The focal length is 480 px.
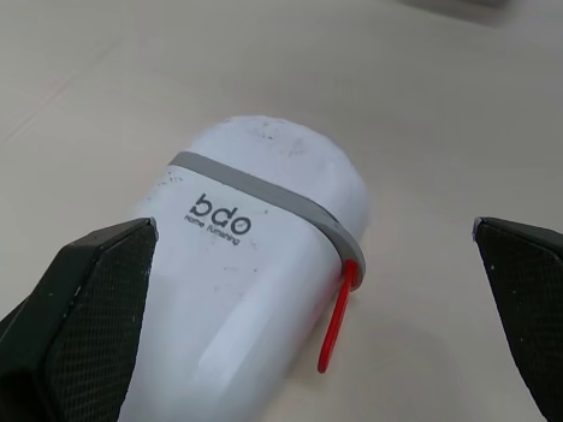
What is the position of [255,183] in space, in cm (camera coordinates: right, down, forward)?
(-0.7, -0.8, 13.2)

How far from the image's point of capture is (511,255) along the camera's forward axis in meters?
0.090

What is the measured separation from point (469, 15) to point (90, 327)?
0.238m

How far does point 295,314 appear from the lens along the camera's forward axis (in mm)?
116

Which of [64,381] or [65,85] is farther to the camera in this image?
[65,85]

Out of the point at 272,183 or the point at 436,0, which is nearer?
the point at 272,183

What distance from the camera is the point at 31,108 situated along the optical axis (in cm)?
21.7

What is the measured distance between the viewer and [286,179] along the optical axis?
133mm

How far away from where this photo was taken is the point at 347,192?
0.441ft

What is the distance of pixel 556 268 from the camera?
0.075 metres

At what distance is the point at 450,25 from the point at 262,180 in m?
0.158

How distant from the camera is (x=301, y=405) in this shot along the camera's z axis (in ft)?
0.415

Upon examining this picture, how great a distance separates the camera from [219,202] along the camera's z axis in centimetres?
12.8

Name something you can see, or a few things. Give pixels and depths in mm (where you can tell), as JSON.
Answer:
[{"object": "soap case", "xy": [239, 293], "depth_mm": 109}, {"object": "grey band", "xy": [265, 190]}]

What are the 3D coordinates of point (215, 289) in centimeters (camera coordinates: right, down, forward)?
(-1.5, 1.8, 11.1)

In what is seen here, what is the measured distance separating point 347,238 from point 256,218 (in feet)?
0.081

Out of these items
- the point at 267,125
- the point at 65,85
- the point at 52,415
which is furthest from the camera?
the point at 65,85

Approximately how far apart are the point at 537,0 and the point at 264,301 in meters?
0.228
